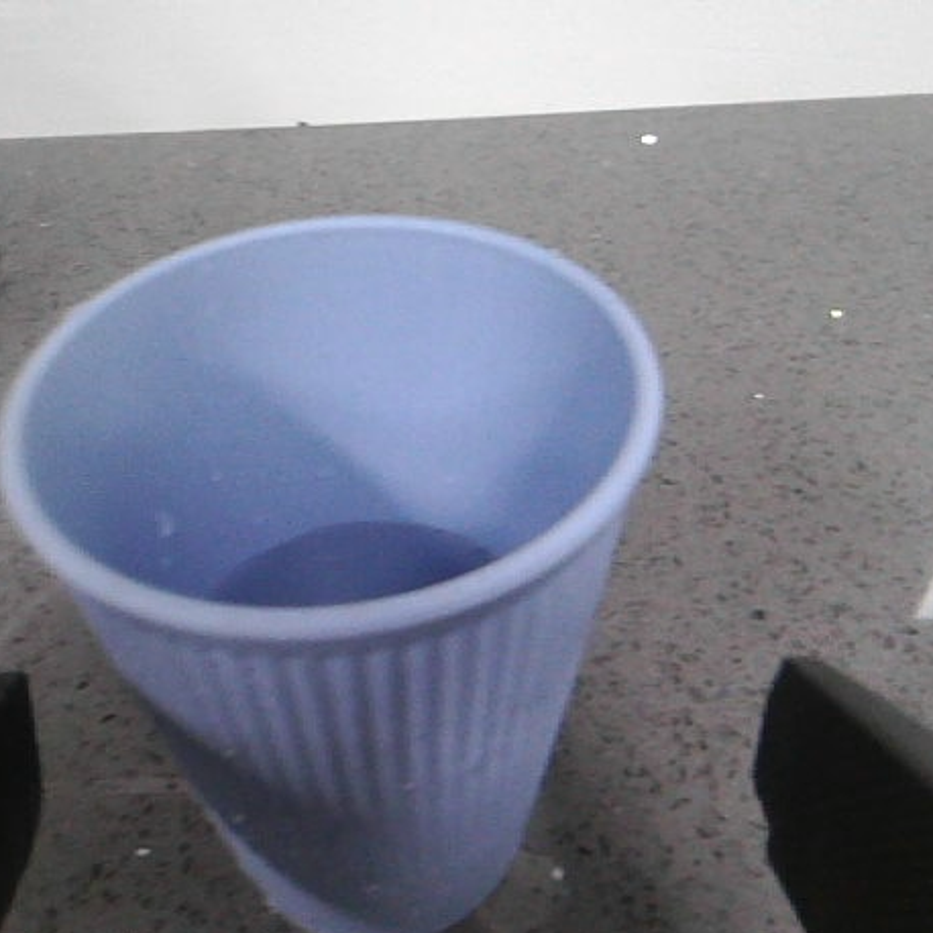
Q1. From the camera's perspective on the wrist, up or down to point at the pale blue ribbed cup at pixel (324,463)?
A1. up

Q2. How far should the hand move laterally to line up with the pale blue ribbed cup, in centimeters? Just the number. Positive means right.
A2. -1.4

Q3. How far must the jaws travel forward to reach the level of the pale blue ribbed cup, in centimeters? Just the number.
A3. 6.3

